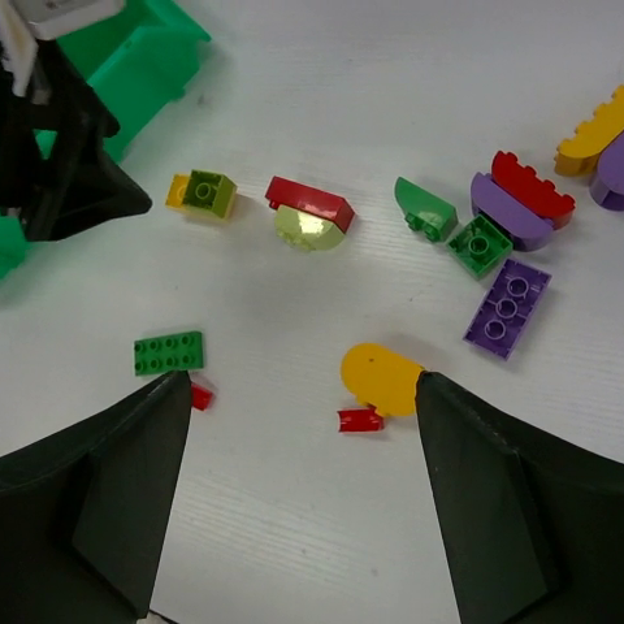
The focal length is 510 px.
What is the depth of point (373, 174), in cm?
40.7
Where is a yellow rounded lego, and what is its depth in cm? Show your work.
Location: (378, 376)
Endpoints: (368, 405), (395, 353)
Span in pixels = √((395 - 368)² + (405 - 353)²) = 59 px
Real span ≈ 4.0 cm
Depth = focal length · real span / span in pixels = 510 · 4.0 / 59 = 34.6 cm
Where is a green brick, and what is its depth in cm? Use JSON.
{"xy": [177, 351], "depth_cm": 43.4}
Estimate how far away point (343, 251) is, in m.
0.405
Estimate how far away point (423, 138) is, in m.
0.397
